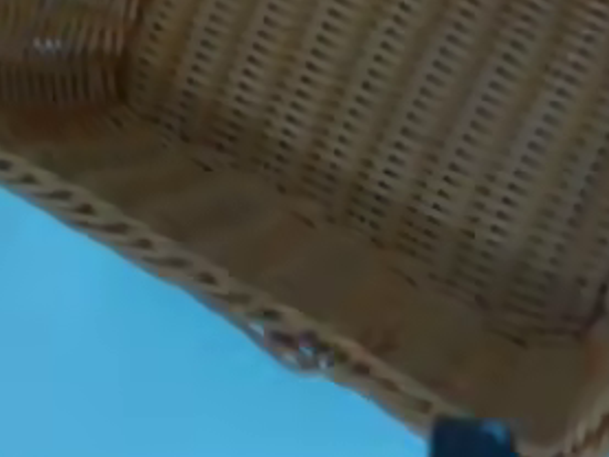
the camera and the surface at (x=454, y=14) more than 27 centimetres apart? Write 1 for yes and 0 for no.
1
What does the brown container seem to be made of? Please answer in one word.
Wicker
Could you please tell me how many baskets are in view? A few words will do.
Just one basket
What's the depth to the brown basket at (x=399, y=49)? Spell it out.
fifty-six centimetres
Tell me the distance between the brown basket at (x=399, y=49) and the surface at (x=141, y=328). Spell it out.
seventeen centimetres
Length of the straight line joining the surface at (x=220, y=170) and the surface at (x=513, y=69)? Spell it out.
thirteen centimetres
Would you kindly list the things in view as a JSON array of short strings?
["brown woven basket", "plain blue surface", "dark blurry object at the bottom edge"]
